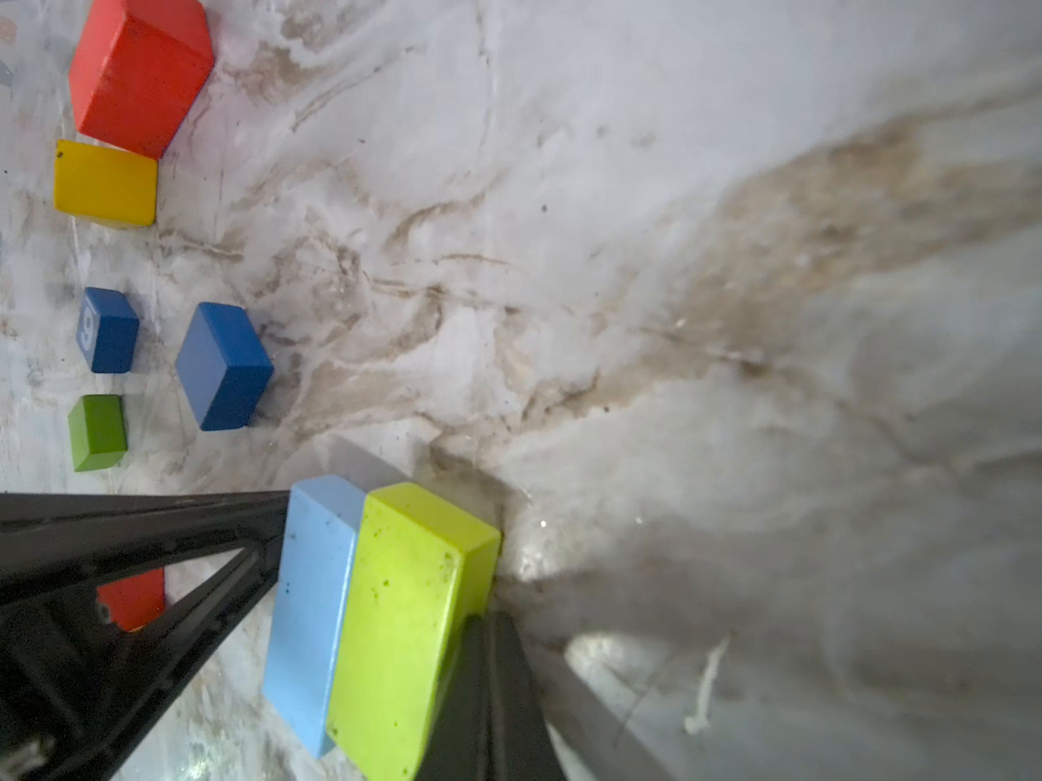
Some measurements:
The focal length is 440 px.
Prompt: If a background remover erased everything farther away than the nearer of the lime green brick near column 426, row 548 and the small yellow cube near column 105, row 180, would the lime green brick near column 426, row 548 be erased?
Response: no

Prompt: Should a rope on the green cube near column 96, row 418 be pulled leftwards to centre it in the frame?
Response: no

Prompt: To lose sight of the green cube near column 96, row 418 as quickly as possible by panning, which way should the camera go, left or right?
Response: right

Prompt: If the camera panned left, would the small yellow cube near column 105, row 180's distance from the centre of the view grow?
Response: no

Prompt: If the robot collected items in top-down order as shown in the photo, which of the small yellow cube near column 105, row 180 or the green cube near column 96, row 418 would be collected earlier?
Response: the small yellow cube

